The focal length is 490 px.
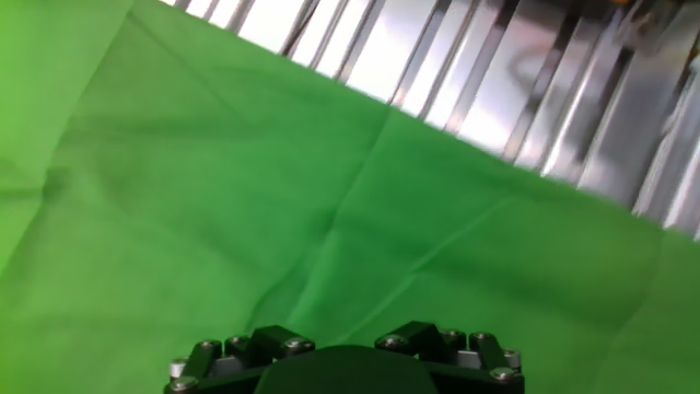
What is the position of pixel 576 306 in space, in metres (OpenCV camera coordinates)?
(0.132, 0.068, 0.294)

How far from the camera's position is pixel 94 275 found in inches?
12.33

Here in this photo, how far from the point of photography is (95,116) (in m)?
0.321

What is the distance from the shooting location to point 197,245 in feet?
1.023

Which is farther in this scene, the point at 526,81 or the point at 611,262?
the point at 526,81

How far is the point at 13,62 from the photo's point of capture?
32.9cm

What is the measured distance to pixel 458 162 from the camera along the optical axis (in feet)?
1.013

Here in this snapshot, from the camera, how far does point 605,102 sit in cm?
31.2

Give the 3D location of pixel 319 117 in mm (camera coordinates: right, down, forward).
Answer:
(-21, -48, 316)

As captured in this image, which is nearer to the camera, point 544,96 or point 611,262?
point 611,262

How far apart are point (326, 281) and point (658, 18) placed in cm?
26.4

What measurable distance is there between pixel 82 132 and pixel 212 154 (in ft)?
0.282

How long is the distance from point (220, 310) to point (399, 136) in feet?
0.512

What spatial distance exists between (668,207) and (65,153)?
38.0 centimetres

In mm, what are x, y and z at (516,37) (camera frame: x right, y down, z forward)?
(105, -100, 320)

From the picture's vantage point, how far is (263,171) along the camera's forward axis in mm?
314

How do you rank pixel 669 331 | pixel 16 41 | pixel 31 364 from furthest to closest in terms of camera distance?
1. pixel 16 41
2. pixel 31 364
3. pixel 669 331

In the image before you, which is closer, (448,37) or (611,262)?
(611,262)

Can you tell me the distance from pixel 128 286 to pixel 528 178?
0.847 feet

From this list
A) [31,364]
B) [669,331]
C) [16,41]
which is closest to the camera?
[669,331]

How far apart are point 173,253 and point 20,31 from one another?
18.4 centimetres

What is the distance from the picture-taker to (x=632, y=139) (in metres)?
0.309

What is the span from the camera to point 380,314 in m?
0.302
